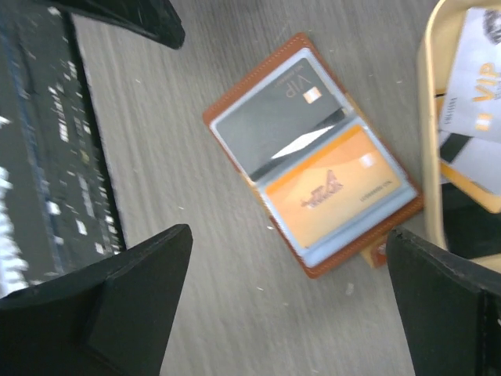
Operator: Distance between end-effector fingertips and the grey card at x=279, y=115? Reply in plain English.
Robot: Close to 124 mm.
Operator: Is the arm lined up on the gold card at x=346, y=176, give or take 47 mm?
Robot: no
Operator: Report the distance the gold card at x=346, y=176 lies ahead of the fingertips along the gripper's heading. Reply in plain English.
Robot: Looks like 82 mm.
